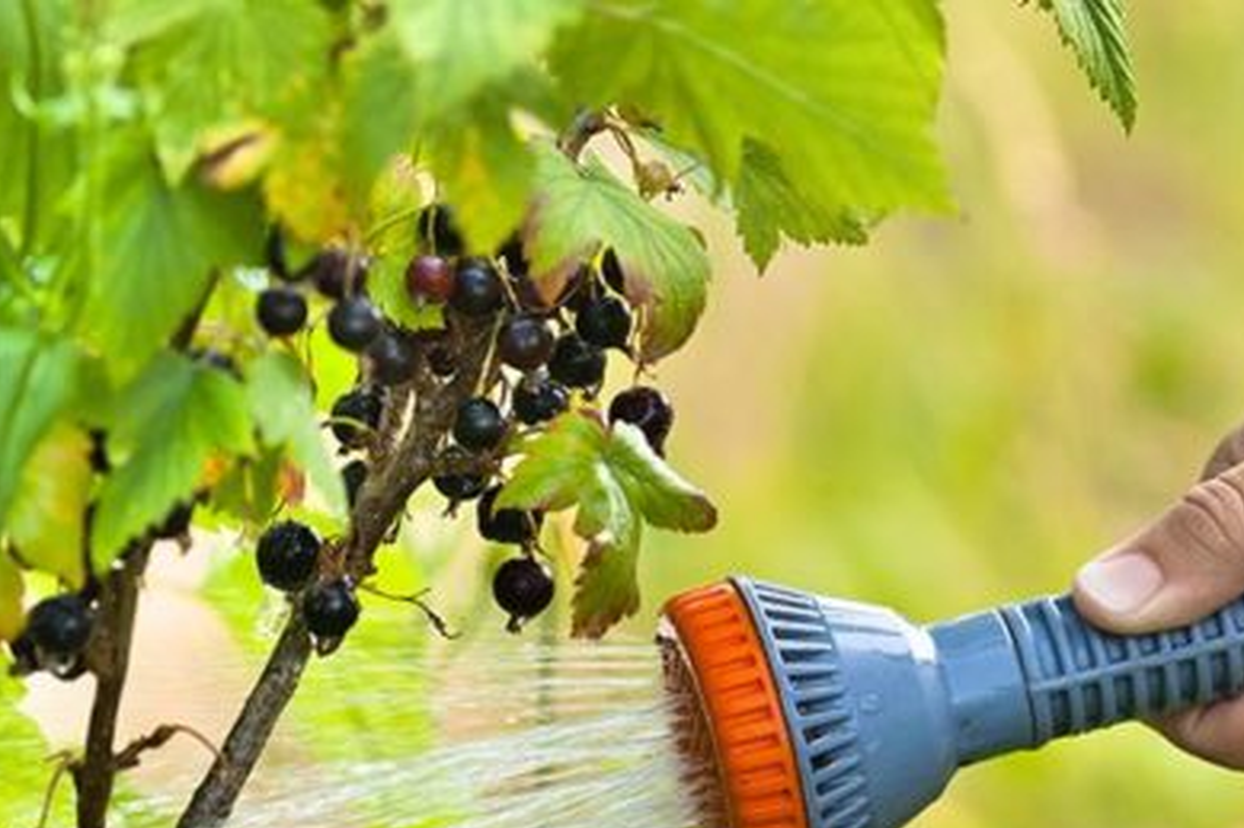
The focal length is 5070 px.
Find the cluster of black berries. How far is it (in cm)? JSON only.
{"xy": [478, 423], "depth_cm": 96.3}
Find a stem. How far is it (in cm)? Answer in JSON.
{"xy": [292, 640], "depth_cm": 98.3}
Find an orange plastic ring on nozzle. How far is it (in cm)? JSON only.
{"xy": [746, 749], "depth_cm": 102.6}
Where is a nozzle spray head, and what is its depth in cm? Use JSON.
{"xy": [804, 730], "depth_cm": 103.1}
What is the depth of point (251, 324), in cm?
88.4
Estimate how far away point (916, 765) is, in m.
1.058
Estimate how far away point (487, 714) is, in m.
1.084
